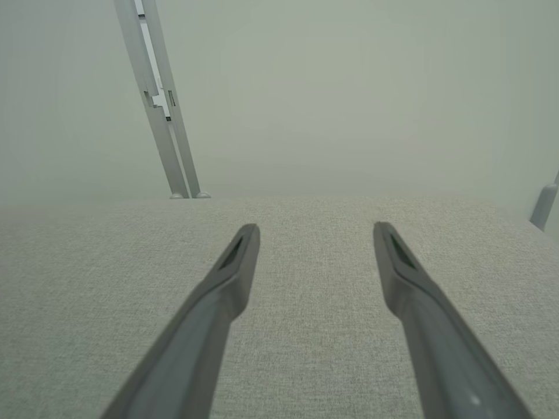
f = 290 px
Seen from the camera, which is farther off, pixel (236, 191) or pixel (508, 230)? pixel (236, 191)
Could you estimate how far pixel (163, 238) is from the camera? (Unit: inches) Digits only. 14.5
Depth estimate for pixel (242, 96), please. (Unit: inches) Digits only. 26.5
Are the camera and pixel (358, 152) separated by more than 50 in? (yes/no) No
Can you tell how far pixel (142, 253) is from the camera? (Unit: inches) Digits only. 13.5
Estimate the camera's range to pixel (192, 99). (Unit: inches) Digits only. 27.1
